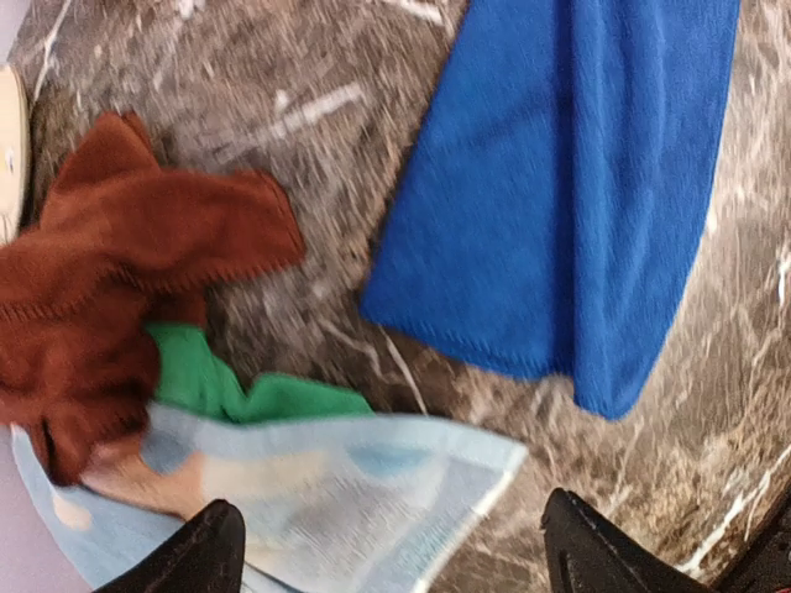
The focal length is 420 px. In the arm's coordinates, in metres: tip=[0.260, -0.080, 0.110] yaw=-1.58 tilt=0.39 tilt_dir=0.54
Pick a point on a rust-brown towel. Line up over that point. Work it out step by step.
Rust-brown towel: pixel (130, 241)
Going straight down, the gripper lands at: (439, 394)
Gap right in the picture ≈ -0.142 m
Gap up in the picture ≈ 0.076 m
Picture right, in the arm's axes = (cos(yaw), sin(yaw)) = (cos(-1.58), sin(-1.58)) = (-0.009, -1.000)
Picture up, in the arm's axes = (-sin(yaw), cos(yaw)) = (1.000, -0.009)
Move = gap right × picture right + gap up × picture up = -0.142 × (-0.009, -1.000) + 0.076 × (1.000, -0.009) = (0.077, 0.141) m
Goal = tip + move = (0.260, -0.080) + (0.077, 0.141) = (0.337, 0.061) m
Length of the move = √(0.077² + 0.141²) = 0.161 m
Lined up before the move (within 0.02 m)? 0.161 ≥ 0.02, so no
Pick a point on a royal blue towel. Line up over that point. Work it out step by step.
Royal blue towel: pixel (545, 225)
Going straight down, the gripper lands at: (439, 394)
Gap right in the picture ≈ 0.047 m
Gap up in the picture ≈ 0.077 m
Picture right, in the arm's axes = (cos(yaw), sin(yaw)) = (cos(-1.58), sin(-1.58)) = (-0.009, -1.000)
Picture up, in the arm's axes = (-sin(yaw), cos(yaw)) = (1.000, -0.009)
Move = gap right × picture right + gap up × picture up = 0.047 × (-0.009, -1.000) + 0.077 × (1.000, -0.009) = (0.077, -0.048) m
Goal = tip + move = (0.260, -0.080) + (0.077, -0.048) = (0.337, -0.128) m
Length of the move = √(0.077² + (-0.048)²) = 0.091 m
Lined up before the move (within 0.02 m)? 0.091 ≥ 0.02, so no
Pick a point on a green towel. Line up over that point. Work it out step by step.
Green towel: pixel (199, 383)
Going straight down, the gripper lands at: (439, 394)
Gap right in the picture ≈ -0.116 m
Gap up in the picture ≈ 0.004 m
Picture right, in the arm's axes = (cos(yaw), sin(yaw)) = (cos(-1.58), sin(-1.58)) = (-0.009, -1.000)
Picture up, in the arm's axes = (-sin(yaw), cos(yaw)) = (1.000, -0.009)
Move = gap right × picture right + gap up × picture up = -0.116 × (-0.009, -1.000) + 0.004 × (1.000, -0.009) = (0.005, 0.116) m
Goal = tip + move = (0.260, -0.080) + (0.005, 0.116) = (0.265, 0.036) m
Length of the move = √(0.005² + 0.116²) = 0.116 m
Lined up before the move (within 0.02 m)? 0.116 ≥ 0.02, so no
